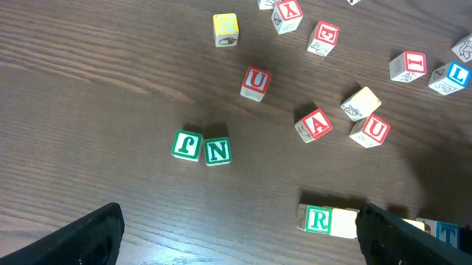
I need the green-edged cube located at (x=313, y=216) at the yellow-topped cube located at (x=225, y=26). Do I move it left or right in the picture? Left
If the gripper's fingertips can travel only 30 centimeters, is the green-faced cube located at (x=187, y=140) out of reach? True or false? False
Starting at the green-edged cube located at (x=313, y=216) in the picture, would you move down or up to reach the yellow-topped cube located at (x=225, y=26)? Up
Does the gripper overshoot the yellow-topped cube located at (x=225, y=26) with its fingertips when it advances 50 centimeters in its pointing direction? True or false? True
